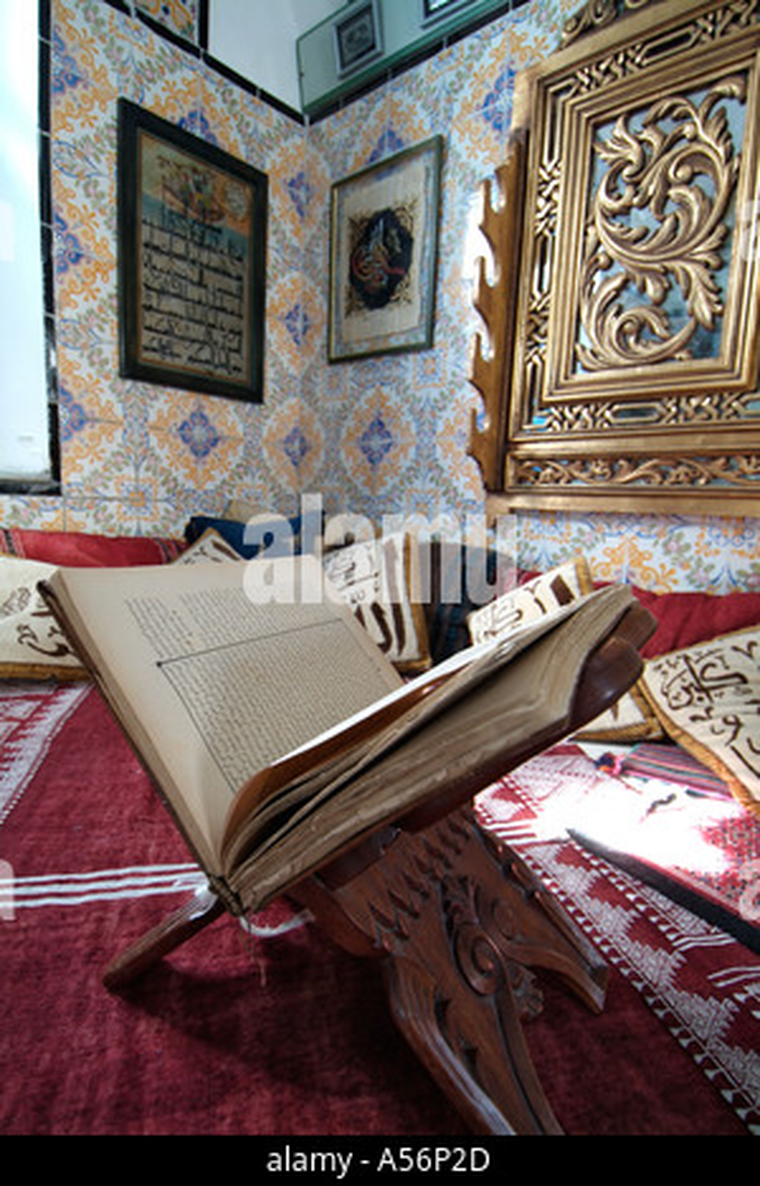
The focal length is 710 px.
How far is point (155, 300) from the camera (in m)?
1.649
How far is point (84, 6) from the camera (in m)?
1.448
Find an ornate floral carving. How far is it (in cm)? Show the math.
Pixel: (675, 236)
Endpoints: (621, 366), (725, 79)
Size in pixels = sqrt((725 - 621)^2 + (366 - 79)^2) = 305 px
Physical size: about 53.1 cm
Depth = focal length * physical size / size in pixels = 710 * 53.1 / 305 = 123.6 cm
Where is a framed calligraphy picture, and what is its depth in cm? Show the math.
Pixel: (191, 262)
Endpoints: (163, 120), (211, 394)
Size in pixels = sqrt((211 - 163)^2 + (394 - 120)^2) = 278 px
Physical size: about 66.8 cm
Depth = focal length * physical size / size in pixels = 710 * 66.8 / 278 = 170.6 cm
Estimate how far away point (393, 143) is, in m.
1.720
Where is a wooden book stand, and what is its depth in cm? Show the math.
Pixel: (454, 928)
Endpoints: (393, 1014), (652, 619)
Size in pixels = sqrt((652 - 393)^2 + (1014 - 619)^2) = 472 px
Physical size: about 31.9 cm
Depth = focal length * physical size / size in pixels = 710 * 31.9 / 472 = 48.0 cm
